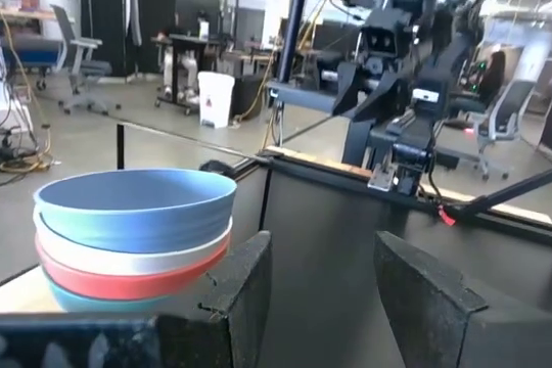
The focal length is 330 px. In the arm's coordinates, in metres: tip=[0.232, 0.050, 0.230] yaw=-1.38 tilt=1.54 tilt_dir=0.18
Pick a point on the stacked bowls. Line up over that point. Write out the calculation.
Stacked bowls: pixel (132, 235)
Spot straight below the gripper: below the image
Gap right in the image ≈ -0.105 m
Gap up in the image ≈ 0.093 m
Image right, in the arm's axes = (cos(yaw), sin(yaw)) = (cos(-1.38), sin(-1.38)) = (0.190, -0.982)
Image up, in the arm's axes = (-sin(yaw), cos(yaw)) = (0.982, 0.190)
Move = gap right × image right + gap up × image up = -0.105 × (0.190, -0.982) + 0.093 × (0.982, 0.190) = (0.071, 0.121) m
New position = tip + move = (0.232, 0.050) + (0.071, 0.121) = (0.303, 0.171) m
Distance to move = √(0.071² + 0.121²) = 0.140 m
Lined up before moving (within 0.02 m)? 0.140 ≥ 0.02, so no
